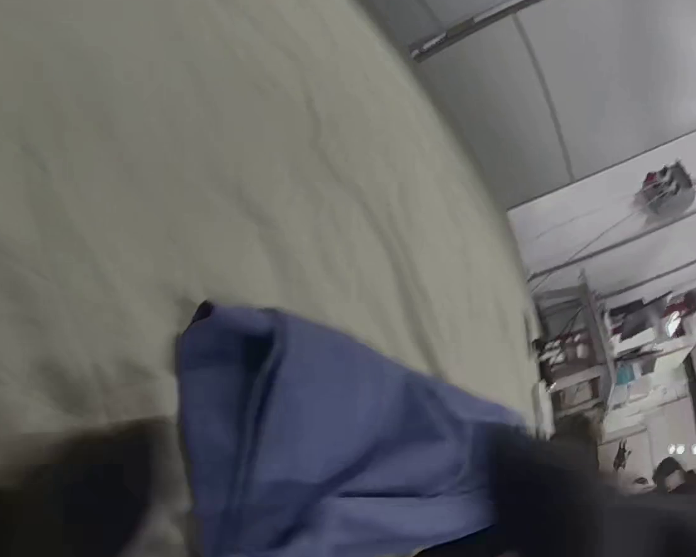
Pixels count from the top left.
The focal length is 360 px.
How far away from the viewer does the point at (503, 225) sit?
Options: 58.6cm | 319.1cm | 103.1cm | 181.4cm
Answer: 103.1cm
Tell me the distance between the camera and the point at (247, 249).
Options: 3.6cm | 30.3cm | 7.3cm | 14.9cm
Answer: 14.9cm
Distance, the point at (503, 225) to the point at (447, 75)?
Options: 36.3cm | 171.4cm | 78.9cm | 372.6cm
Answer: 78.9cm
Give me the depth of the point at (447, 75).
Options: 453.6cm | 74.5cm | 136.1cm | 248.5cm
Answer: 136.1cm
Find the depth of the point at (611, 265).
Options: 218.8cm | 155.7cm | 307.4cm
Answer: 218.8cm
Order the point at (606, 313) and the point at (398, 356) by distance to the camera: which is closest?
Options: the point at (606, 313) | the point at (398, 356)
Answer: the point at (398, 356)
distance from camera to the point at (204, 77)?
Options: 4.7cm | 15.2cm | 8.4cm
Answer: 15.2cm
